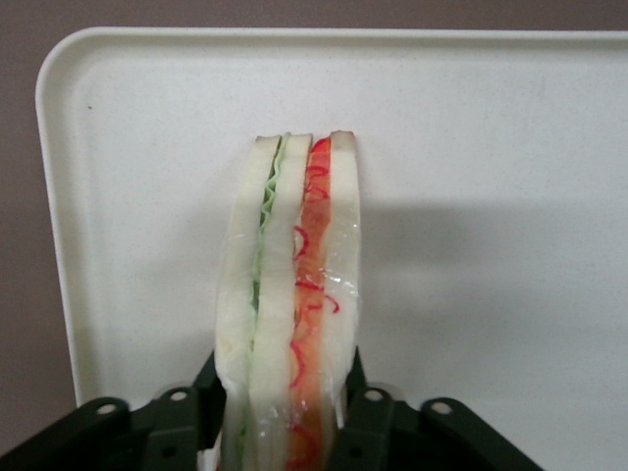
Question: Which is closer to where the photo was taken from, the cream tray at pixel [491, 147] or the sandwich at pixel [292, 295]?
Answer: the sandwich

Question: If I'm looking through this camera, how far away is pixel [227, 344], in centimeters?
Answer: about 12.2 centimeters

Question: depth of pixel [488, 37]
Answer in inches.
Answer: about 6.5 inches

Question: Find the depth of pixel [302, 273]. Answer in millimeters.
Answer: about 131 millimeters

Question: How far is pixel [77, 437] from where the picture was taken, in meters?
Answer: about 0.096 meters

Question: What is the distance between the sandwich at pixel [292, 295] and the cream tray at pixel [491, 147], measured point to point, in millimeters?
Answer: about 124 millimeters

